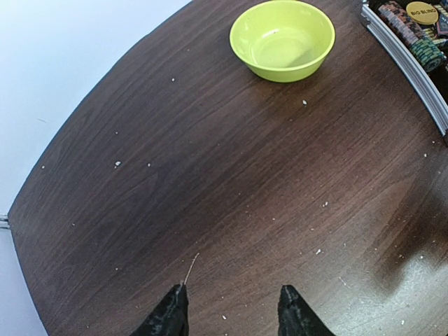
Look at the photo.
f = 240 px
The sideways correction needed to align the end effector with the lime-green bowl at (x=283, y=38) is 6 cm to the right.
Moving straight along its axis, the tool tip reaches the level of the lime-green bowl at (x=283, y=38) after 24 cm.
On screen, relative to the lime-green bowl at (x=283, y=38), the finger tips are lower.
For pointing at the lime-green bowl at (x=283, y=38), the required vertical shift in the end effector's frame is up.
